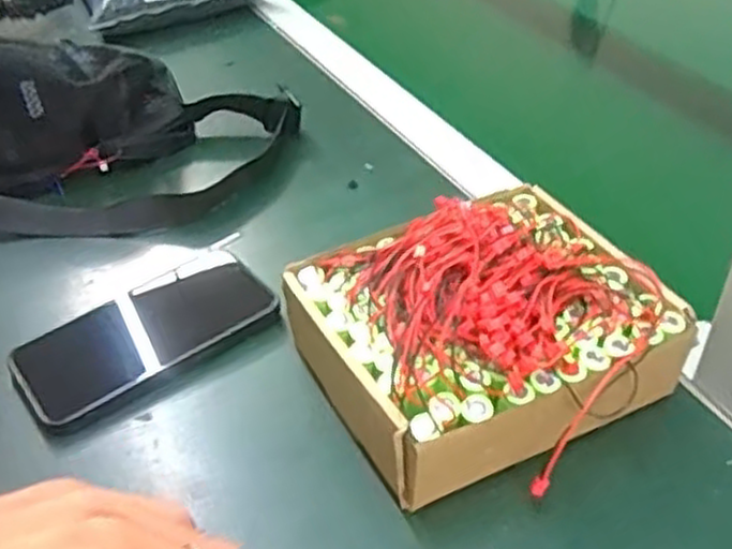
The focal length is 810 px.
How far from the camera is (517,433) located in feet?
1.22

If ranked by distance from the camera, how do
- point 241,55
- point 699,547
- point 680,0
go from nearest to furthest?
point 699,547 < point 241,55 < point 680,0

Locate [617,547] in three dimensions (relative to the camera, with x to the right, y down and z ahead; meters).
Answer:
(0.109, 0.119, 0.361)

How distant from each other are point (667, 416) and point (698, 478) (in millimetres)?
38

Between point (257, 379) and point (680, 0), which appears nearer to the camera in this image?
point (257, 379)

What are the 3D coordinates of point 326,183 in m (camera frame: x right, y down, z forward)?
(-0.029, -0.066, 0.591)

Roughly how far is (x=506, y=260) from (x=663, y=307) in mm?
78

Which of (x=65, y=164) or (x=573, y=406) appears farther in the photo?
(x=65, y=164)

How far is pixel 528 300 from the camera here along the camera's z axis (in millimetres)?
384

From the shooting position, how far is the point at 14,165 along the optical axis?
579 millimetres

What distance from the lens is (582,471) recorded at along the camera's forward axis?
0.39 meters

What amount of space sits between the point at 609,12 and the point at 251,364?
1.09 meters

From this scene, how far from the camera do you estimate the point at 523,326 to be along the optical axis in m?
0.37

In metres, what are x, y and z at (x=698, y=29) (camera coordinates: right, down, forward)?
(0.519, -0.383, 1.308)

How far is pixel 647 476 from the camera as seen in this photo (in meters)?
0.39

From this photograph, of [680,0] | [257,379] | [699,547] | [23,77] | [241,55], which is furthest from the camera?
[680,0]

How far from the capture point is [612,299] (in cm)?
40.4

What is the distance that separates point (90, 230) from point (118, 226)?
0.02 m

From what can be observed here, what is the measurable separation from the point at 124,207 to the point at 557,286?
31.4 centimetres

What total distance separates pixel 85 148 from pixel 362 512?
35.4 centimetres

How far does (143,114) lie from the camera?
0.61m

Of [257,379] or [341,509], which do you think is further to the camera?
[257,379]

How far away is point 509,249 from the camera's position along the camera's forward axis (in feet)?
1.36
